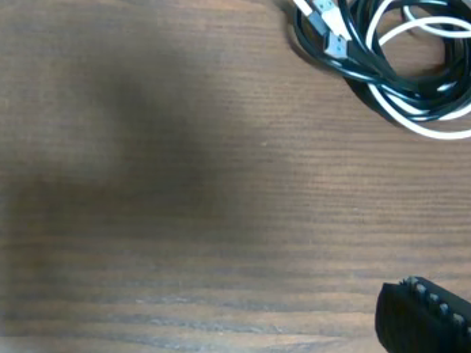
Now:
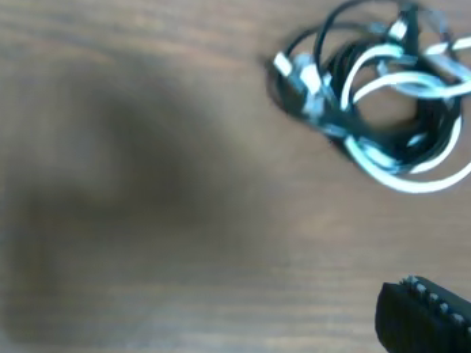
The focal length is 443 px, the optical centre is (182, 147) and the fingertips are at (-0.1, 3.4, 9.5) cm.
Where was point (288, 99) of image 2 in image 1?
[308, 42]
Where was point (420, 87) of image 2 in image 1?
[451, 29]
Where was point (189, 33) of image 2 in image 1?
out of view
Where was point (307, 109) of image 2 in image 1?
[328, 52]
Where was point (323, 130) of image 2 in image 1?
[346, 73]
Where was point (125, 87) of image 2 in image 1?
[131, 32]
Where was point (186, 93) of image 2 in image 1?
[197, 37]
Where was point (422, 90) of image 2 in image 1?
[454, 31]
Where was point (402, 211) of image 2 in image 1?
[430, 160]
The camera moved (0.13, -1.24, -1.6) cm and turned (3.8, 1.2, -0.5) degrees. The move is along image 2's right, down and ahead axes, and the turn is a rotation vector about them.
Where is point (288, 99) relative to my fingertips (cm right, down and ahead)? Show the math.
Same point in image 1: (308, 42)
Lens distortion: small
Without the rotation = (308, 42) rotated by (-3.8, -1.2, 0.5) degrees = (297, 74)
Disparity in y = 74 - 99 = -25 px
Pixels from centre = 74 - 147 = -73 px
Depth = (focal length · move down - pixels from centre · move ahead) / disparity = (443 · (-1.24) - (-73) · (-1.6)) / (-25) = (-549.32 - 116.8) / (-25) = -666.12 / (-25) = 26.6 cm
Right of the camera = (x - centre x) · depth / focal length = (288 - 182) · 26.6 / 443 = 6.4 cm
Down from the camera = (y - centre y) · depth / focal length = (99 - 147) · 26.6 / 443 = -2.9 cm
Offset = (right, down, depth) - fingertips = (6.4, -2.9, 26.6) - (-0.1, 3.4, 9.5) = (6.5, -6.3, 17.1) cm
Between the fingers? no
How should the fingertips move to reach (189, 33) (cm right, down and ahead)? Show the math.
Same point in image 1: out of view, so can't triangulate
Estimated depth ≈ 28.6 cm
Right of the camera = (x - centre x) · depth / focal length = (189 - 182) · 28.6 / 443 = 0.5 cm
Down from the camera = (y - centre y) · depth / focal length = (33 - 147) · 28.6 / 443 = -7.4 cm
Offset = (right, down, depth) - fingertips = (0.5, -7.4, 28.6) - (-0.1, 3.4, 9.5) = (0.6, -10.8, 19.1) cm
Between the fingers? no
